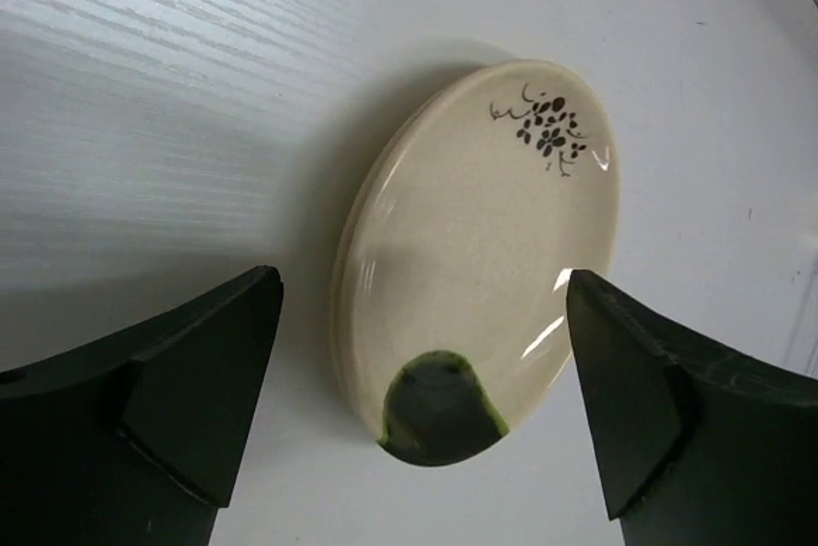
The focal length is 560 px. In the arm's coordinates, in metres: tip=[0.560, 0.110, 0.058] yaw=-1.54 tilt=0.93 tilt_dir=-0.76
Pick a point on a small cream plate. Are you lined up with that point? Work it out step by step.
Small cream plate: pixel (487, 198)
Spot straight below the gripper: (367, 257)
Gap right in the picture ≈ 0.064 m
Gap up in the picture ≈ 0.005 m
Picture right, in the arm's axes = (cos(yaw), sin(yaw)) = (cos(-1.54), sin(-1.54)) = (0.031, -1.000)
Picture up, in the arm's axes = (-sin(yaw), cos(yaw)) = (1.000, 0.031)
Move = gap right × picture right + gap up × picture up = 0.064 × (0.031, -1.000) + 0.005 × (1.000, 0.031) = (0.007, -0.064) m
Goal = tip + move = (0.560, 0.110) + (0.007, -0.064) = (0.567, 0.046) m
Length of the move = √(0.007² + (-0.064)²) = 0.064 m
Lined up (within 0.02 m)? 0.064 ≥ 0.02, so no
